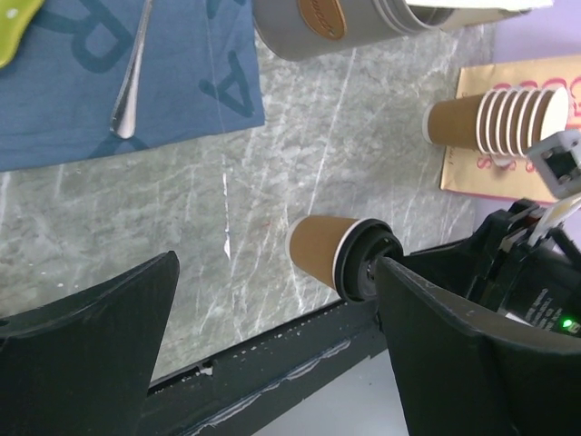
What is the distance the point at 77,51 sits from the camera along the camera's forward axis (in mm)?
249

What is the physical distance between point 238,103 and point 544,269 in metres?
0.286

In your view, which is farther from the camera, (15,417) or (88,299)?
(88,299)

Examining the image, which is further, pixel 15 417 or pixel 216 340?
pixel 216 340

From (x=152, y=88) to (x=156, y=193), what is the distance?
0.284 ft

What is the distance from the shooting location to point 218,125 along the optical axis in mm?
330

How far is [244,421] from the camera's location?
418 mm

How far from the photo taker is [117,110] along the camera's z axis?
272 millimetres

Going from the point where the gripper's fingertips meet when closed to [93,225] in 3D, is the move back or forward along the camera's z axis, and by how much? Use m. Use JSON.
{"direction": "forward", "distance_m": 0.131}

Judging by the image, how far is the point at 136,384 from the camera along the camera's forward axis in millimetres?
110

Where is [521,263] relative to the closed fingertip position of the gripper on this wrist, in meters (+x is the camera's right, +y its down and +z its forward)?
(0.168, 0.013, 0.096)

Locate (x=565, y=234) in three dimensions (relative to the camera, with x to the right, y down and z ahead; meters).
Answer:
(0.206, 0.011, 0.262)

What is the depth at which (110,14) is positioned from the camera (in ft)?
0.844

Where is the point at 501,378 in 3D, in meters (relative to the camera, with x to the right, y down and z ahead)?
(0.036, 0.027, 0.060)

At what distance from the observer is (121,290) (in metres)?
0.101

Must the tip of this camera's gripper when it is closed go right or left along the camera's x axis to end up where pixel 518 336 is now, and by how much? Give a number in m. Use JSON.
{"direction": "right", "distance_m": 0.051}

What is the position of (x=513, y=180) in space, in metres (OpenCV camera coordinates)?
(0.345, -0.062, 0.543)

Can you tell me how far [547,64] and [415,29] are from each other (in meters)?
0.386

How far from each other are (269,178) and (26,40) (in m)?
0.226

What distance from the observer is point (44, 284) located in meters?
0.266

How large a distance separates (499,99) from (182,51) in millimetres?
407

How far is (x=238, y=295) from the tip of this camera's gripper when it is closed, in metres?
0.250

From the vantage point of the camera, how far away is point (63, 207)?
0.264 meters

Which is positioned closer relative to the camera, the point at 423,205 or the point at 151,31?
the point at 151,31

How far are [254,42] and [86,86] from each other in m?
0.158

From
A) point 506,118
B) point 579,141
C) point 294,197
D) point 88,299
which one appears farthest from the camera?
point 506,118

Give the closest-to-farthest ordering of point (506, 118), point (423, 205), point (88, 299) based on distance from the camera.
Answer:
point (88, 299) → point (506, 118) → point (423, 205)
